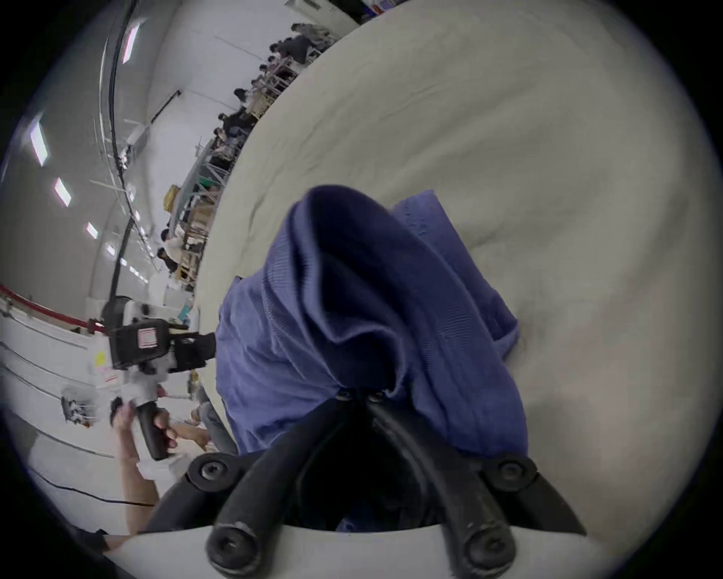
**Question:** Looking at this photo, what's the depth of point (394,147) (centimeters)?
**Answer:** 13.0

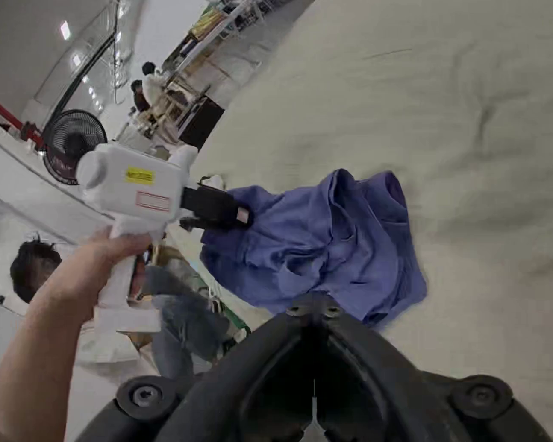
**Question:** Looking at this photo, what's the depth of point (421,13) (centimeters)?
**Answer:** 35.0

